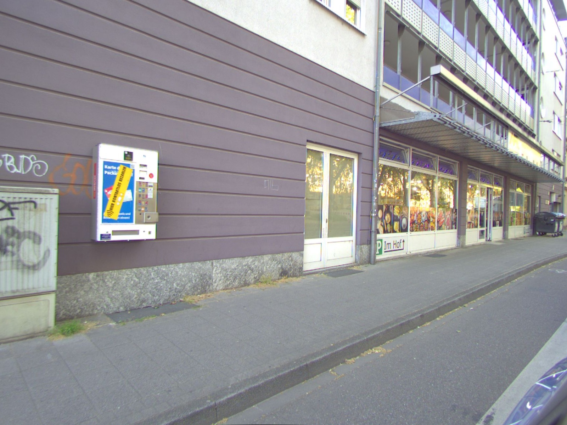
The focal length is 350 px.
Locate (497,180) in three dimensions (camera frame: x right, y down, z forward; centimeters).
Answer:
(950, -136, 1623)

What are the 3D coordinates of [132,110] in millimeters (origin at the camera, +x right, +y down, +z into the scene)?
(-1847, -1199, 4178)

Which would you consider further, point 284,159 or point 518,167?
point 518,167

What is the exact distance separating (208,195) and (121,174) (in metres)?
1.39

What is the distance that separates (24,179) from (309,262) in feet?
15.8

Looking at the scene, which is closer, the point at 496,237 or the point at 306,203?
the point at 306,203

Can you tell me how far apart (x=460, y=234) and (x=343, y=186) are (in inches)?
290

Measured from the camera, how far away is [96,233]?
3.80 m

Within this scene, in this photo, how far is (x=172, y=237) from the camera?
4.61 meters

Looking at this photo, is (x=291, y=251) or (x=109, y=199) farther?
(x=291, y=251)

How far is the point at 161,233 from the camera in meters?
4.49

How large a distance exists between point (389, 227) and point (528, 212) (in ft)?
53.7

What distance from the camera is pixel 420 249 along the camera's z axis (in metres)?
10.6

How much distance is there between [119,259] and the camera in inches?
161

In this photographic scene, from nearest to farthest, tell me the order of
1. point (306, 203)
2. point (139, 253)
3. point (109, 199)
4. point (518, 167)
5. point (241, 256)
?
point (109, 199)
point (139, 253)
point (241, 256)
point (306, 203)
point (518, 167)

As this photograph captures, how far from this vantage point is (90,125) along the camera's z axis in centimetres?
383

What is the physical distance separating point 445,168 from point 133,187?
13.0 metres

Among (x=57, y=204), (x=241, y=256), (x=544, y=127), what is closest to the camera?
(x=57, y=204)

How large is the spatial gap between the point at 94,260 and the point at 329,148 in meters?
4.90

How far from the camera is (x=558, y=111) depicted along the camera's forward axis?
2750 cm

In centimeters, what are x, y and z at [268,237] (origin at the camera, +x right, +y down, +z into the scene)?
(-26, 39, 586)

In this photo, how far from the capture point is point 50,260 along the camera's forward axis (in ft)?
10.8

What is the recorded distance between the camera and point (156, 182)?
4.14 metres
